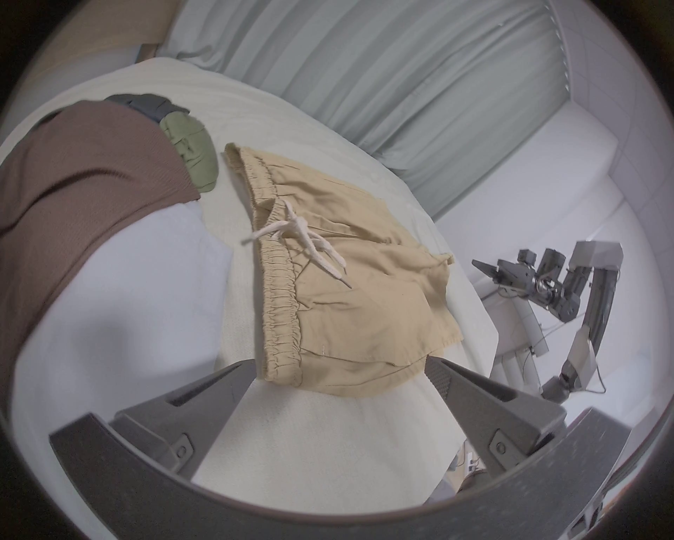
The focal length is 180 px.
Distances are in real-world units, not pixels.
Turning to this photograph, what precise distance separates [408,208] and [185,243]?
0.90 meters

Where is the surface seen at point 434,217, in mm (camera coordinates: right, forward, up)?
(1188, 2002, 645)

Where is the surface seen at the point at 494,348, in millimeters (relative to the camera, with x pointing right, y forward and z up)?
(734, 640, -363)

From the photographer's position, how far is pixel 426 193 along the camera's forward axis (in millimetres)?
1682

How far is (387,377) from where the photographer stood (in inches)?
6.94

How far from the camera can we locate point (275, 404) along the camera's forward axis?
111mm

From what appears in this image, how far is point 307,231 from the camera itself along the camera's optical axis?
19.5cm

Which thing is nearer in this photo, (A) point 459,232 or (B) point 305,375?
(B) point 305,375

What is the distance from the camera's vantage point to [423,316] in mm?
302

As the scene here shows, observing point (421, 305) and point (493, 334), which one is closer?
point (421, 305)

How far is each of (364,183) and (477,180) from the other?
6.392 ft

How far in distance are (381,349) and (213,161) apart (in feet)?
1.00

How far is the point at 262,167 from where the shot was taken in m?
0.21

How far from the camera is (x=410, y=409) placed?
0.18m

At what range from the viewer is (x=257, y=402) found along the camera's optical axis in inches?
4.13

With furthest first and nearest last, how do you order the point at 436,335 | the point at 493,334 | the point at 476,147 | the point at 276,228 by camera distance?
1. the point at 476,147
2. the point at 493,334
3. the point at 436,335
4. the point at 276,228

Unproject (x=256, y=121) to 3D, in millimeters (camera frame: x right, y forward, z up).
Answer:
(-204, 356, 379)

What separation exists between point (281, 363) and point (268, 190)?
0.608 ft

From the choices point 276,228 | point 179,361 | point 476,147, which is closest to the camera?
point 179,361

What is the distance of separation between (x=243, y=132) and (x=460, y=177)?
2046mm

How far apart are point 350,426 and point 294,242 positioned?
7.42 inches

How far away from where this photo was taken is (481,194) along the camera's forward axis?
5.357 ft

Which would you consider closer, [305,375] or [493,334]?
[305,375]
